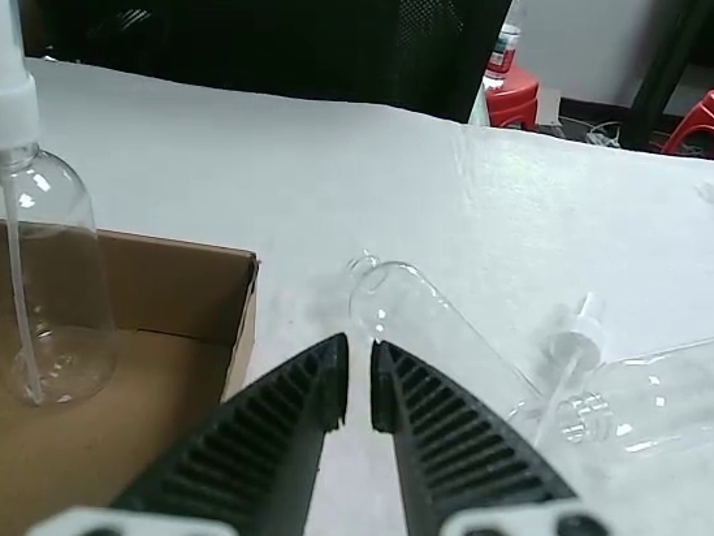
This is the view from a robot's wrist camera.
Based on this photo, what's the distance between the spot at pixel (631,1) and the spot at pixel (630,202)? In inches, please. approx. 69 inches
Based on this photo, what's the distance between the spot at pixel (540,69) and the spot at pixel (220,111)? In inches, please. approx. 70 inches
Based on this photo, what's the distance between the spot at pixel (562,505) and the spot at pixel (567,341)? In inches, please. approx. 9 inches
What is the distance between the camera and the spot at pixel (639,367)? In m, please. approx. 0.28 metres
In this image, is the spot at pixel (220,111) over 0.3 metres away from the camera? yes
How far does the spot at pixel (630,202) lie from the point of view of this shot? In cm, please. approx. 40 centimetres
